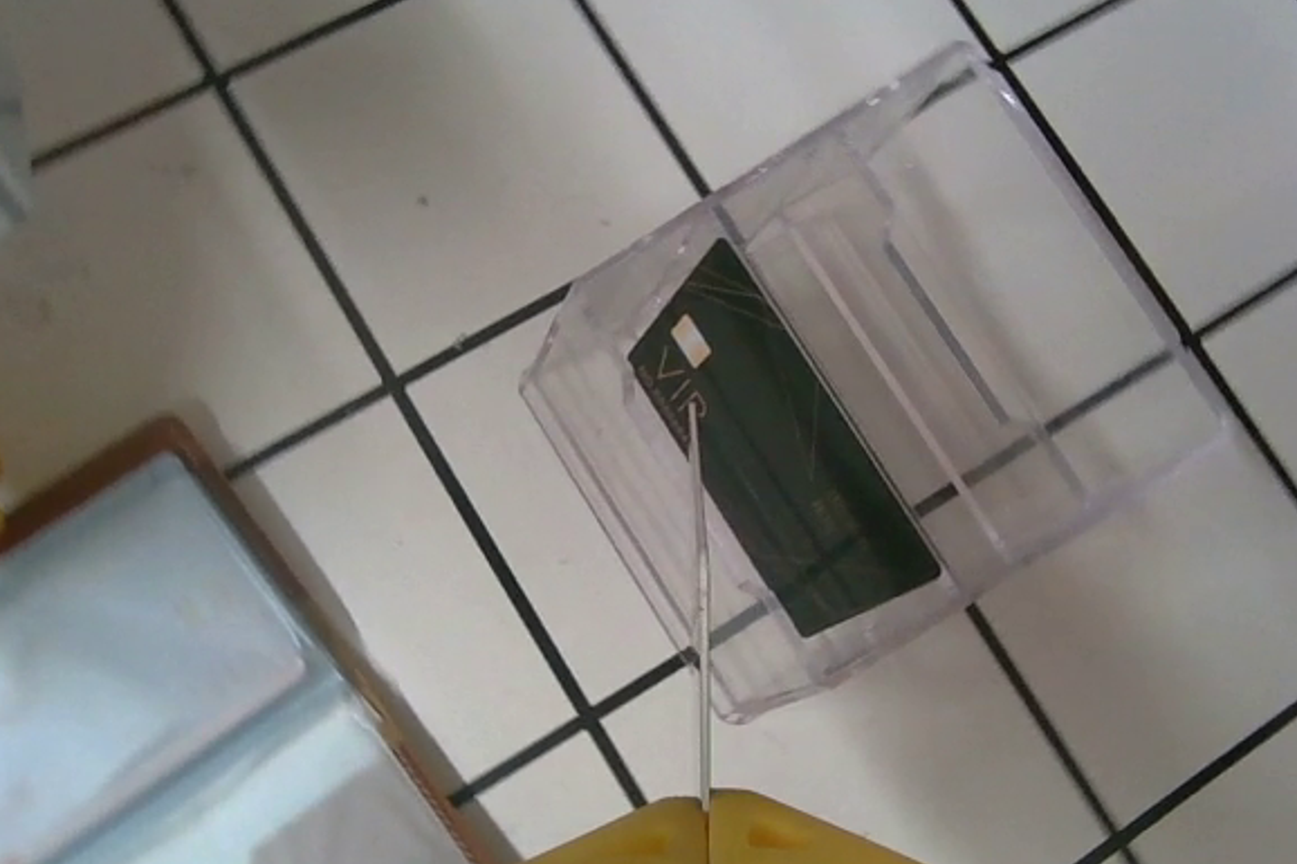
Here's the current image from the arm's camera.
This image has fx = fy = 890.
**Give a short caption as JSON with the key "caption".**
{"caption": "Dark VIP card in a clear plastic holder on white tiles"}

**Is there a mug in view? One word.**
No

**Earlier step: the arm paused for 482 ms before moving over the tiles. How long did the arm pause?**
482 ms

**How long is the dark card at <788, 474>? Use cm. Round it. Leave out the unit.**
8

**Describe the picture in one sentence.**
A dark green card marked VIP sits in a clear plastic holder on a white tiled surface, with a thin metal rod from a yellow gripper reaching over it and a brown-edged object with clear or bluish panels at the left.

